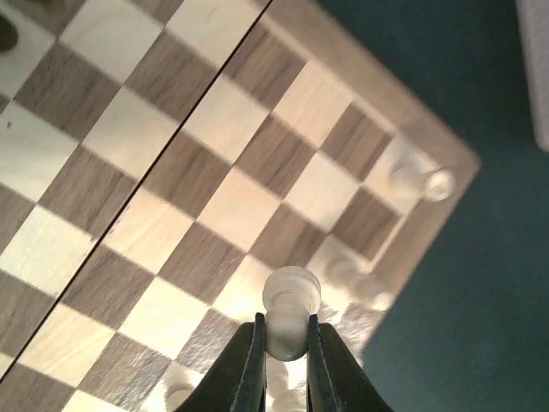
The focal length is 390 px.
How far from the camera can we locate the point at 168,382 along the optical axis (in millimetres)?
187

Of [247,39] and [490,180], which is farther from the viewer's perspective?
[490,180]

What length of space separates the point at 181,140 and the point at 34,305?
9.4cm

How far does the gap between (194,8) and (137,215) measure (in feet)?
0.309

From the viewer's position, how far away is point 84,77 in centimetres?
16.4

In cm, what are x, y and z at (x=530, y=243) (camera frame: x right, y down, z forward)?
(17.7, 2.6, 26.4)

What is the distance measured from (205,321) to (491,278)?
192mm

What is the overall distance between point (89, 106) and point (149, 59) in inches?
1.26

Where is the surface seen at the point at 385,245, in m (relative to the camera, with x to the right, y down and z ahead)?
(0.059, 0.021, 0.208)

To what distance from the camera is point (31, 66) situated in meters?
0.159

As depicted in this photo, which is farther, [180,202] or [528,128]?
[528,128]

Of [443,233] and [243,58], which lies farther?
[443,233]

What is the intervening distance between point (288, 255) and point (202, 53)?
102mm

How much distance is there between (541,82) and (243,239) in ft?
0.700

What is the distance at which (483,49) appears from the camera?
0.238 metres

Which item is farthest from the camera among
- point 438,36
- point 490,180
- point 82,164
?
point 490,180

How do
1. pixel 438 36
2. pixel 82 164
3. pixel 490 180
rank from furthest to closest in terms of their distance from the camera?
pixel 490 180 > pixel 438 36 > pixel 82 164

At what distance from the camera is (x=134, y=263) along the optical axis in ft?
0.581

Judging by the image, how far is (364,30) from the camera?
218mm

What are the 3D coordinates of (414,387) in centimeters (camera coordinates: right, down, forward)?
(9.1, 11.9, 25.2)

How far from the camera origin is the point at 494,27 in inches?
9.40

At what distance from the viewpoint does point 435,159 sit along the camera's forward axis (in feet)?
0.689

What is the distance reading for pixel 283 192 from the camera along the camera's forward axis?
0.191 metres
